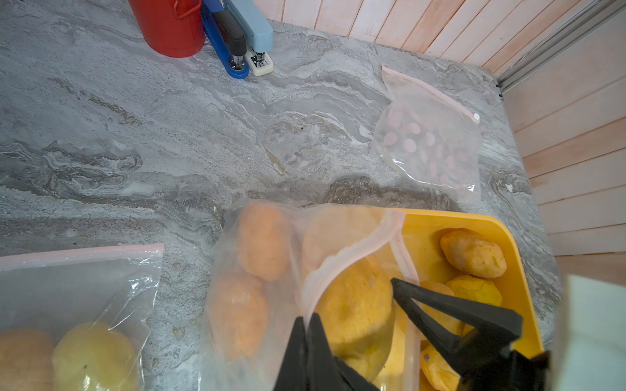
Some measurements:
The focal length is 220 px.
Input: The yellow potato @ (472, 254): how wide?
(A) 10.4 cm (B) 5.6 cm
Output: B
Input: Measure the plastic bag @ (77, 297) to the yellow potato @ (472, 254), straight line.
(A) 51.3 cm (B) 100.8 cm
Output: A
Input: which is nearer, the yellow potato @ (472, 254) or the plastic bag @ (77, 297)
(A) the plastic bag (B) the yellow potato
Output: A
